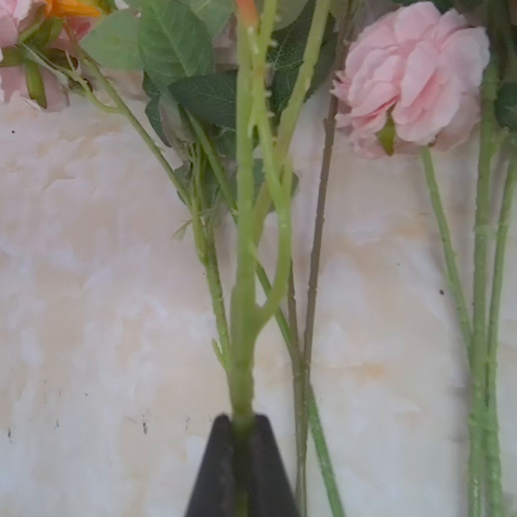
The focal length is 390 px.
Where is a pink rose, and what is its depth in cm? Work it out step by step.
Position in the image: (415, 63)
Edge pixels: (333, 86), (484, 70)
Apparent size = √((484 − 333)² + (86 − 70)²) = 152 px
Actual size ≈ 7.0 cm
Depth = focal length × actual size / apparent size = 390 × 7.0 / 152 = 18.0 cm
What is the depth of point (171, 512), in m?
0.212
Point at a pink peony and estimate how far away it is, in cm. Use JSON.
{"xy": [1, 10], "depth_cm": 23.2}
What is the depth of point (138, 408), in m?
0.229
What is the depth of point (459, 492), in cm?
17.9
